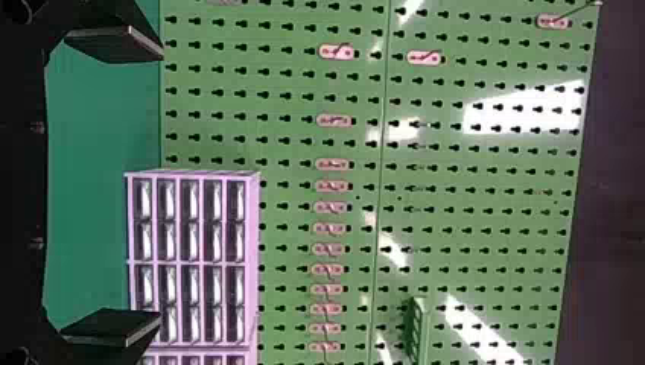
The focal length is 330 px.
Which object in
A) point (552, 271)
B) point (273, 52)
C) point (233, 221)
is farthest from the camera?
point (552, 271)

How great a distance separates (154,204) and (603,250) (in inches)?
44.89

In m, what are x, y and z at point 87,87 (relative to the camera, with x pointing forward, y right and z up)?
(0.475, -0.342, 0.142)

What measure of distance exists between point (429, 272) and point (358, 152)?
345 mm

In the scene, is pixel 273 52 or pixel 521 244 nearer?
pixel 273 52

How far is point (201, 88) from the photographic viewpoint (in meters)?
0.718

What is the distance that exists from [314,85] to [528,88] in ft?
1.664

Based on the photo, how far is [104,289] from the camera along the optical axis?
540 mm

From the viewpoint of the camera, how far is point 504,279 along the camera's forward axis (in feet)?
2.690

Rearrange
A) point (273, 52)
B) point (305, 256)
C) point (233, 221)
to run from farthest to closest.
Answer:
point (305, 256) > point (273, 52) > point (233, 221)

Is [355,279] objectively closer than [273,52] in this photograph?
No

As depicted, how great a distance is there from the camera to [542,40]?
2.493 ft

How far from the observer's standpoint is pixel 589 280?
0.917m

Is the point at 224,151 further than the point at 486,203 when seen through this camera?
No

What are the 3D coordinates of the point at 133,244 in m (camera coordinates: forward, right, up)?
(0.594, -0.343, -0.108)

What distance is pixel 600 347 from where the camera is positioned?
3.104 ft

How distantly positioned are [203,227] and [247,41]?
411mm

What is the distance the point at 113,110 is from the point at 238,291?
1.245ft

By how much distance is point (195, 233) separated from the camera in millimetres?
601

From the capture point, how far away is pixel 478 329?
0.840 metres

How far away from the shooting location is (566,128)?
0.788 metres

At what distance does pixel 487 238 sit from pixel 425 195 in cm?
19.5

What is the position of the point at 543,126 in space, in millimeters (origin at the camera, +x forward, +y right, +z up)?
(783, 535, 139)
